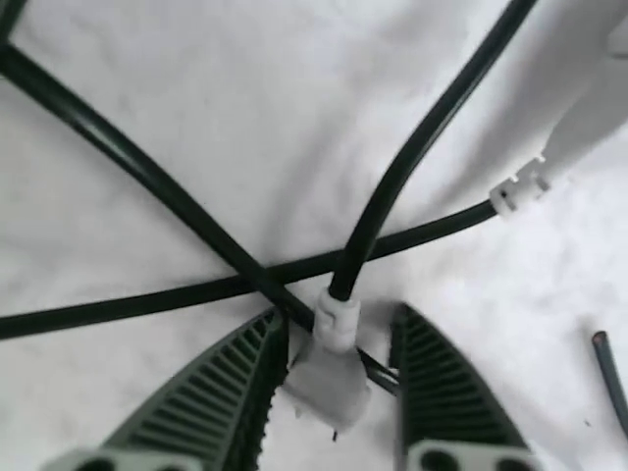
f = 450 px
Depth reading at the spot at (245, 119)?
Around 0.096 meters.
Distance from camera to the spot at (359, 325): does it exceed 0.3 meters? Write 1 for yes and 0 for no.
0
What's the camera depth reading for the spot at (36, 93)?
Around 0.088 meters.
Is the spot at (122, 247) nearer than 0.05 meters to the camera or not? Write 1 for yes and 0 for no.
0
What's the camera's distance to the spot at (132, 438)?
Around 0.080 meters.
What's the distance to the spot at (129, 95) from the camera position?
Around 0.094 meters.
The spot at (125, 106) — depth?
Around 0.094 meters.
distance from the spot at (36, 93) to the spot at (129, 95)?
Around 0.017 meters.
